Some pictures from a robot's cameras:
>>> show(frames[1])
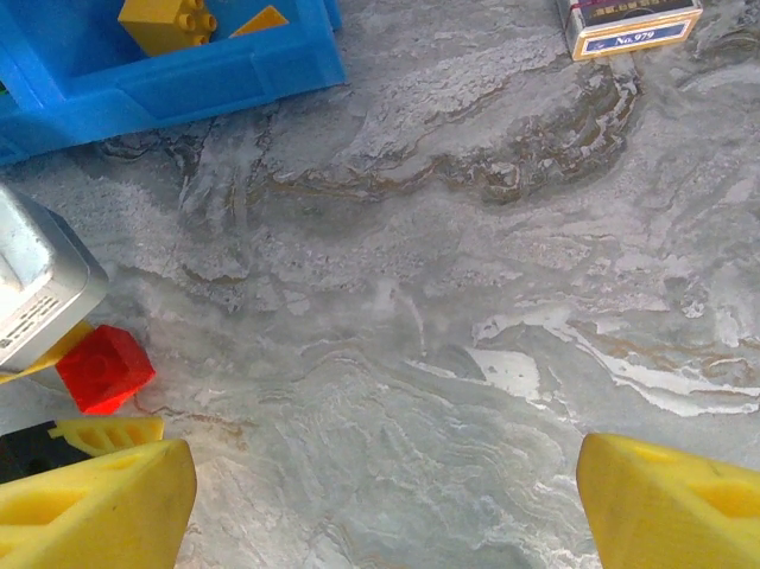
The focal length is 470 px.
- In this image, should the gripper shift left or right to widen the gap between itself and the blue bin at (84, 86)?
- right
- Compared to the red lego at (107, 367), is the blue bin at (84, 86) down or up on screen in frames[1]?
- up
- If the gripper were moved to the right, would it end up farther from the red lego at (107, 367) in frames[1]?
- yes
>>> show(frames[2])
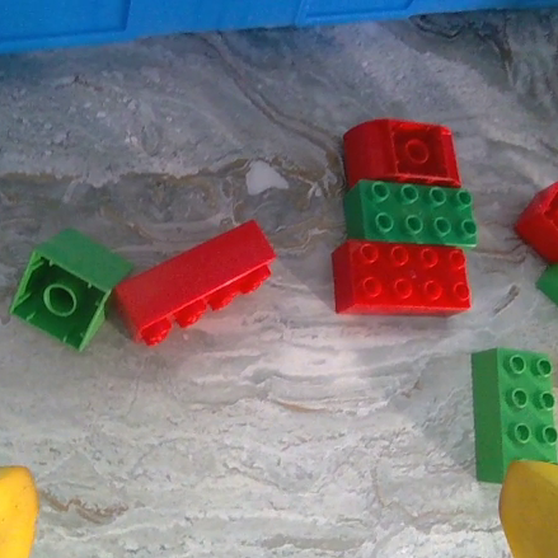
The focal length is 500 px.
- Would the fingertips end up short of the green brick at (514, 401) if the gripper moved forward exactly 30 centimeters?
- no
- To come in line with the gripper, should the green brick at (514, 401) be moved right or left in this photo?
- left
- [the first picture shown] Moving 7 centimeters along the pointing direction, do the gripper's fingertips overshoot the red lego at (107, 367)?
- no
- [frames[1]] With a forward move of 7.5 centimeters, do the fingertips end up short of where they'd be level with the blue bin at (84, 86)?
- yes
